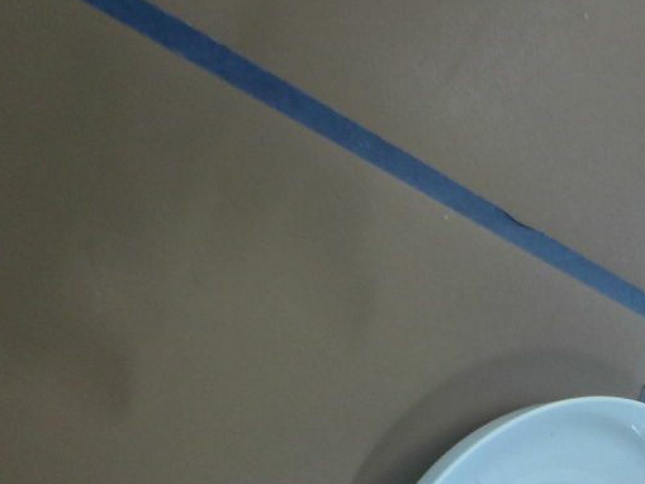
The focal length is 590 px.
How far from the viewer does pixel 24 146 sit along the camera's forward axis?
0.174 meters

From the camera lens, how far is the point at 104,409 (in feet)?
0.601

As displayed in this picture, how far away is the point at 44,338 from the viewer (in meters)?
0.177

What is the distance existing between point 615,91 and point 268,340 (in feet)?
0.562

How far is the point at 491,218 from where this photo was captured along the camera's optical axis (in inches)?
8.73

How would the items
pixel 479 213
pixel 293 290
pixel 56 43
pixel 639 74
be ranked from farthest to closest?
pixel 639 74 → pixel 479 213 → pixel 293 290 → pixel 56 43

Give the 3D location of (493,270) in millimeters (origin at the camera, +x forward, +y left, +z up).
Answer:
(223, -66, -11)

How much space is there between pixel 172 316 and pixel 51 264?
3.8 centimetres

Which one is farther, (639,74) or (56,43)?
(639,74)

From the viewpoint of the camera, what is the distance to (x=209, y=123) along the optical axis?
0.620 feet

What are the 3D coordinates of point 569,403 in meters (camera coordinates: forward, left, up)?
(0.214, -0.092, -0.060)

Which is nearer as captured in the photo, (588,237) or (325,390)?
(325,390)

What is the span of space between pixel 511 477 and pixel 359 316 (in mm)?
91

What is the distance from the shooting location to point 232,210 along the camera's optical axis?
192 mm

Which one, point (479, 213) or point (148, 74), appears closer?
point (148, 74)

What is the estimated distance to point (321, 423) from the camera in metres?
0.205

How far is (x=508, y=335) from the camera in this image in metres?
0.227

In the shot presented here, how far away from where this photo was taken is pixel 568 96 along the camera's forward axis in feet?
0.754

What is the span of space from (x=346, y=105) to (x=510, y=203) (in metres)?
0.074

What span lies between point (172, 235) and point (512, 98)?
0.441 ft

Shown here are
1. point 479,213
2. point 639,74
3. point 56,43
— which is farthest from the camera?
point 639,74

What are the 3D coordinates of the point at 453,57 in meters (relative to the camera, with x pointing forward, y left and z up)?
(0.214, -0.047, 0.067)

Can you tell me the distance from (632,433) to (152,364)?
19.3cm
